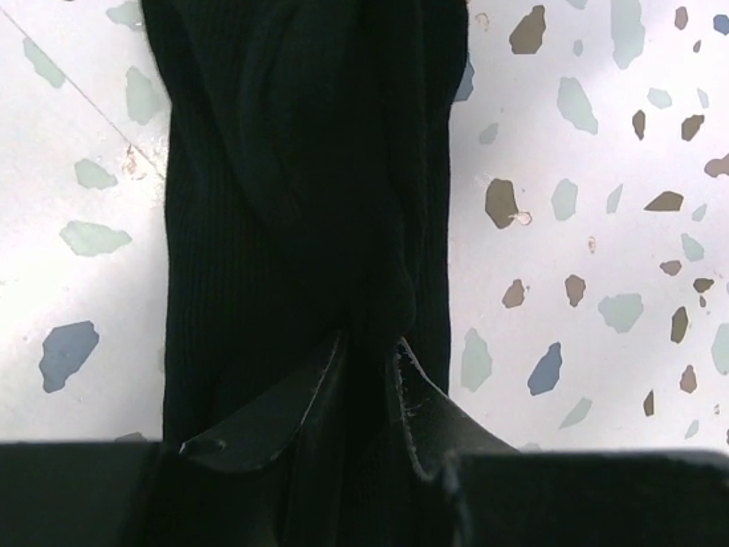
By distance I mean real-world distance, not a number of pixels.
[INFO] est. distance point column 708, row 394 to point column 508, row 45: 0.157m.
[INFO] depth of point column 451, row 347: 0.167m.
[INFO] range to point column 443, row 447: 0.074m.
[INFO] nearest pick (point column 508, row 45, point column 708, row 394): Point column 508, row 45.
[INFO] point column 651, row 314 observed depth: 0.188m.
